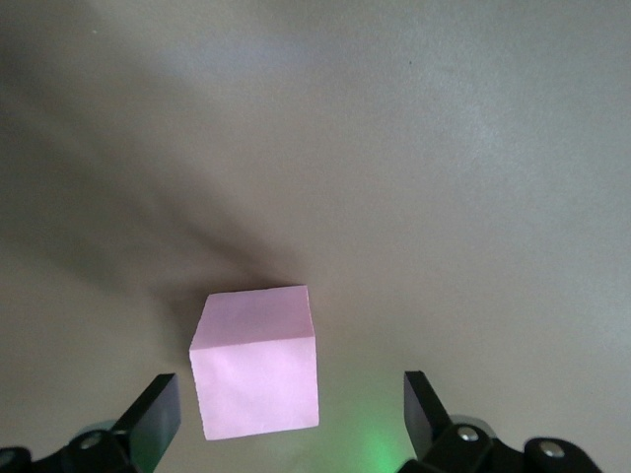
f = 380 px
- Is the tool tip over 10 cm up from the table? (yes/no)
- No
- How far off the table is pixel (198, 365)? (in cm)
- About 5.7 cm
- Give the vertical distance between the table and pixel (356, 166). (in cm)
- About 0.0 cm
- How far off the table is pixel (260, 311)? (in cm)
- About 2.7 cm
